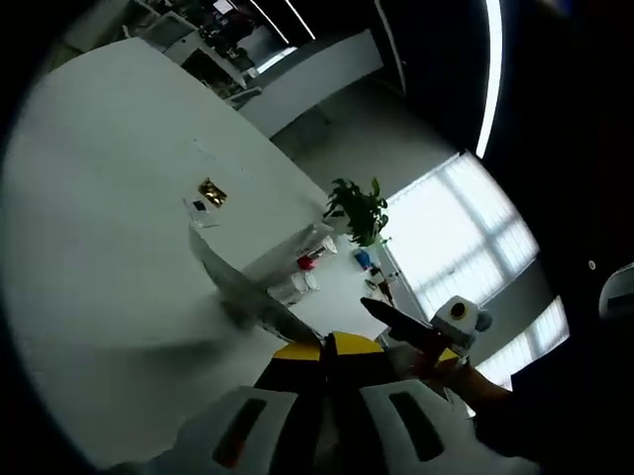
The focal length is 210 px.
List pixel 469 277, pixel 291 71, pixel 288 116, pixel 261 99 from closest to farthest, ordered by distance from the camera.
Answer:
1. pixel 469 277
2. pixel 291 71
3. pixel 261 99
4. pixel 288 116

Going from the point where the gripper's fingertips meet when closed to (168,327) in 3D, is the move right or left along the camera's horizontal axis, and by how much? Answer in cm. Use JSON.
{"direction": "left", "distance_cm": 16.8}

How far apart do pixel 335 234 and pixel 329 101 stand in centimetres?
349.7

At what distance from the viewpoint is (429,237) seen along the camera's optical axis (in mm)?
2288

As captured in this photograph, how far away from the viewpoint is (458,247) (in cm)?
209.7

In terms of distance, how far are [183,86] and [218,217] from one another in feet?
1.980

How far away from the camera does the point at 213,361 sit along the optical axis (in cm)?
19.6

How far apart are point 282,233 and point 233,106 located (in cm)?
183.0

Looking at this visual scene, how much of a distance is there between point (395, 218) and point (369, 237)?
1605 millimetres

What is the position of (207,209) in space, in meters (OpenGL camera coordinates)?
(-0.214, 0.053, -0.352)

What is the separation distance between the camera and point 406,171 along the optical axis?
8.368 feet

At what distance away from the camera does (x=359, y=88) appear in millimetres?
3281

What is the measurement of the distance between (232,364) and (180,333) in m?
0.078

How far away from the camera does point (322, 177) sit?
305.7 centimetres

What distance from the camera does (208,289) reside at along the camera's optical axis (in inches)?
10.27

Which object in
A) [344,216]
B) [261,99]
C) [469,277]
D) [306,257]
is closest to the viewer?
[306,257]

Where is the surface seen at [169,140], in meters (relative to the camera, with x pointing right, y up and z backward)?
(-0.327, 0.210, -0.330)

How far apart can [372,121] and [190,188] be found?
11.005 ft

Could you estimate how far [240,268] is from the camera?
0.349 m

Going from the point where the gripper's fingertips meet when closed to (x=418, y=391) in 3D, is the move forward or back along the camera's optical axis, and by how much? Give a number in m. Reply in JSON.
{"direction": "back", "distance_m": 0.075}

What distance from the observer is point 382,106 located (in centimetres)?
296.5

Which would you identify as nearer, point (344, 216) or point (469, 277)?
point (344, 216)

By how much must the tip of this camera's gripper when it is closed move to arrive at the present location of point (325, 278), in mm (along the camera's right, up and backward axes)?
(17, -84, -548)

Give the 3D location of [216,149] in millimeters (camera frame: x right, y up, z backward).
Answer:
(-294, 245, -500)

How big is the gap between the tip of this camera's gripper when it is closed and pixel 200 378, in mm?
175

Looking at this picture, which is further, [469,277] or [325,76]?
[325,76]

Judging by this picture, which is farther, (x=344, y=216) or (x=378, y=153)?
(x=378, y=153)
